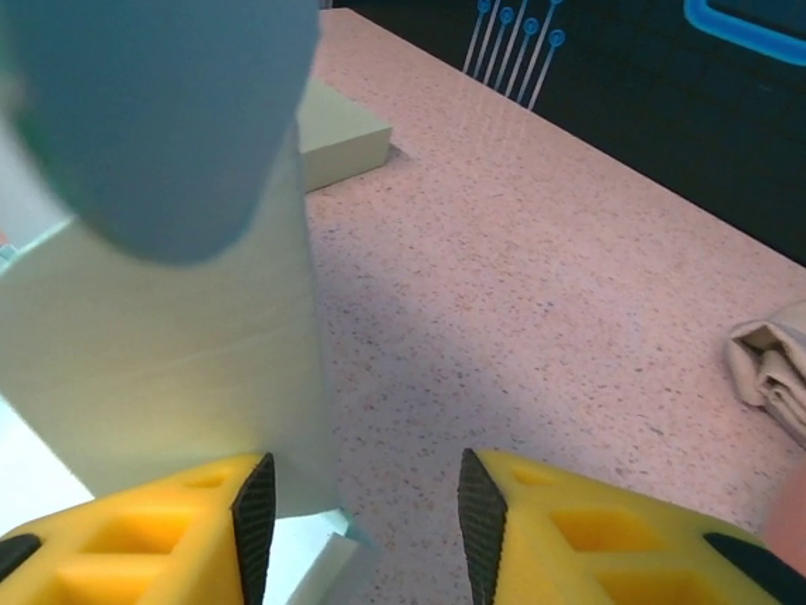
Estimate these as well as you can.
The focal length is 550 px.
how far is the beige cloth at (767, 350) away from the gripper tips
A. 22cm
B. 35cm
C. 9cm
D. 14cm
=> B
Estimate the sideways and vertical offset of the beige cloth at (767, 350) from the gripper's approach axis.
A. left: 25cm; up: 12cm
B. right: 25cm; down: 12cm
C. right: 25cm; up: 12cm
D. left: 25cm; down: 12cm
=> B
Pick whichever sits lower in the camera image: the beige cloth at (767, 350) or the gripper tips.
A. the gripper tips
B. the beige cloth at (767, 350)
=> A
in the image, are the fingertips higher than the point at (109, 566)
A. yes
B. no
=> A
